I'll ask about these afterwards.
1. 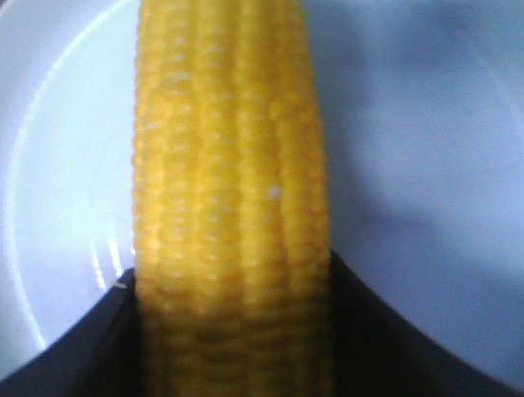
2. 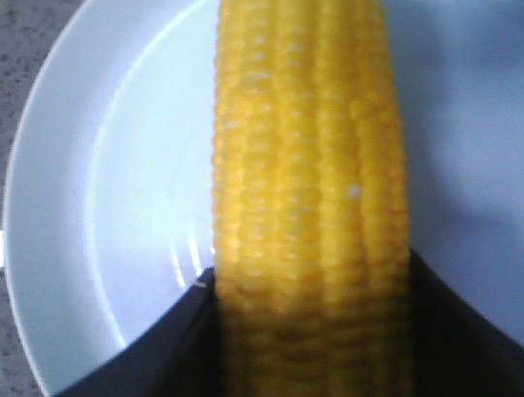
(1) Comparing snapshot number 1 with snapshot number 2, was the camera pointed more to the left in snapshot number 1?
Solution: No.
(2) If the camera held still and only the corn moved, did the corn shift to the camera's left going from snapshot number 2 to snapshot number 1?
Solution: Yes.
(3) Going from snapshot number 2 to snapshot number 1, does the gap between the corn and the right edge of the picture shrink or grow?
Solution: Grow.
